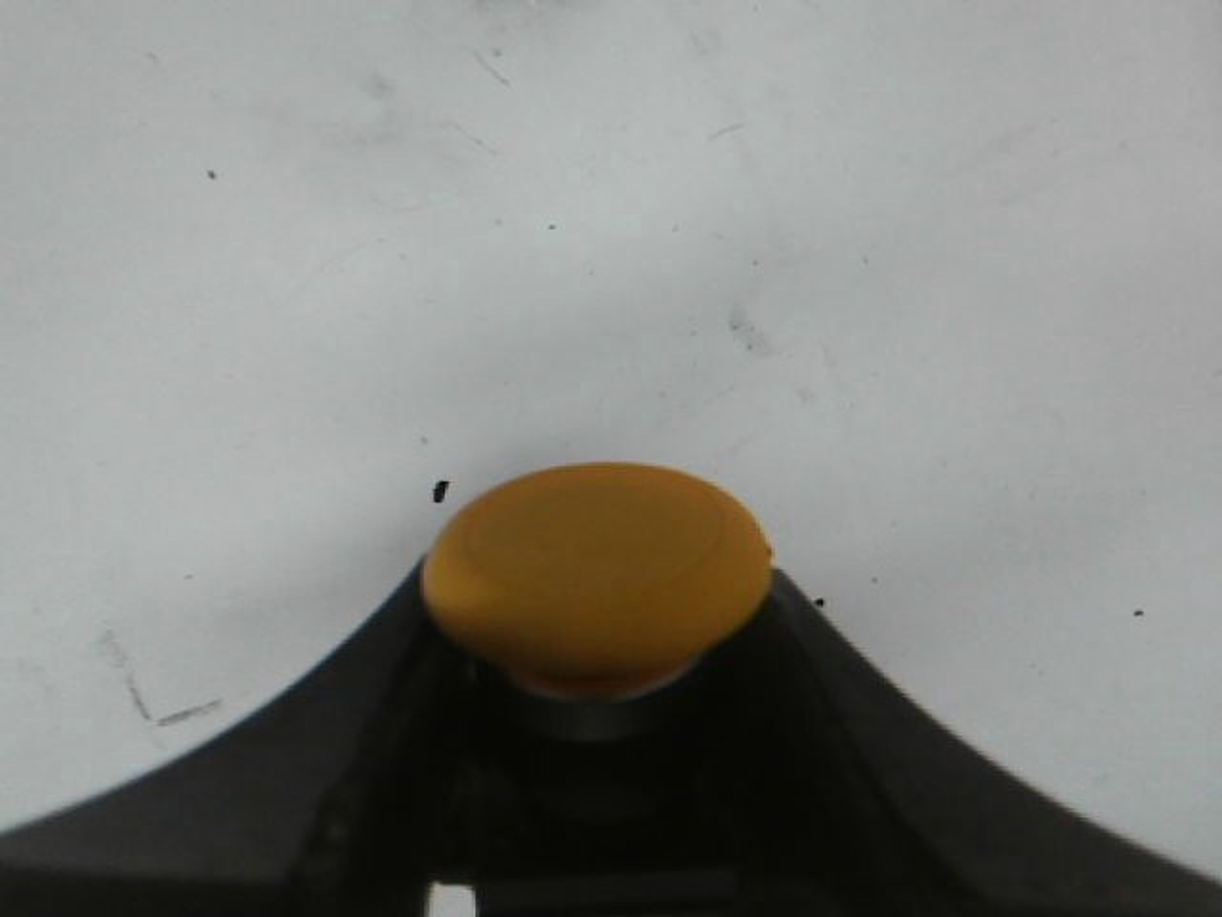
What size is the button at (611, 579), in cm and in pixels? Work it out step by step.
True span: about 3.7 cm
Opposite edges: (422, 579), (768, 579)
Span in the image = 768 - 422 = 346 px
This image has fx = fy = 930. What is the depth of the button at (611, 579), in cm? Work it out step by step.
Distance = focal length * true span / span in the image = 930 * 3.7 / 346 = 9.9 cm
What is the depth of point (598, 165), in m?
0.248
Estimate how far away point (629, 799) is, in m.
0.099
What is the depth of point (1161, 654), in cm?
26.1
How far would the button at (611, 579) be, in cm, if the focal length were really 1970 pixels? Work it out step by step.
Distance = focal length * true span / span in the image = 1970 * 3.7 / 346 = 21.1 cm
